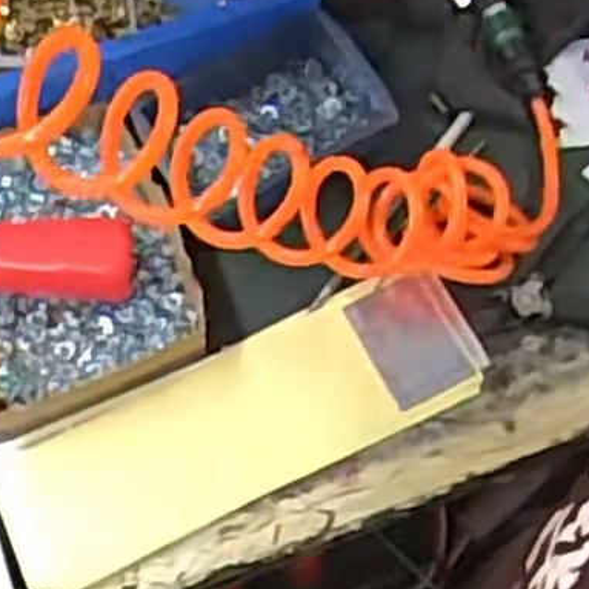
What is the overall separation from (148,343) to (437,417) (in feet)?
0.574

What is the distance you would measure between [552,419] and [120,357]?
255mm

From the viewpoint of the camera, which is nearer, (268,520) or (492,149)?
(268,520)

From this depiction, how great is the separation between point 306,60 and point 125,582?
1.106 ft

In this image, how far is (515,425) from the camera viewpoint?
2.254 ft

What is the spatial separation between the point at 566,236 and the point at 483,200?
0.178ft

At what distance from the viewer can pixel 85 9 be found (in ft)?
2.517

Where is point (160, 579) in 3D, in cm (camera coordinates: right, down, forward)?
(-7.4, 15.8, 64.9)

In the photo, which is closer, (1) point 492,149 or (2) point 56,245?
(2) point 56,245

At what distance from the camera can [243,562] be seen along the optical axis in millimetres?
654

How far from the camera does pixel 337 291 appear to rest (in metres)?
0.706

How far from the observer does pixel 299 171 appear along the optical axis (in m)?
0.587

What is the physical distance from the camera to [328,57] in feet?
2.426

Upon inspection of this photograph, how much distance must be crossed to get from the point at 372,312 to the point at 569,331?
11.7 centimetres

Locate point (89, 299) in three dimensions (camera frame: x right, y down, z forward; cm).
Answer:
(-12.0, 0.3, 68.1)

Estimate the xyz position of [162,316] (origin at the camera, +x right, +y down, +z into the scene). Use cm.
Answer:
(-7.8, 1.3, 68.9)

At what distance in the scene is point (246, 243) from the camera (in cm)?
56.2

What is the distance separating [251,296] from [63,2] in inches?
9.16

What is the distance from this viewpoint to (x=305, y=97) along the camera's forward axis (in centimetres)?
75.0

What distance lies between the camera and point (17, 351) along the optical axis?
0.687 metres
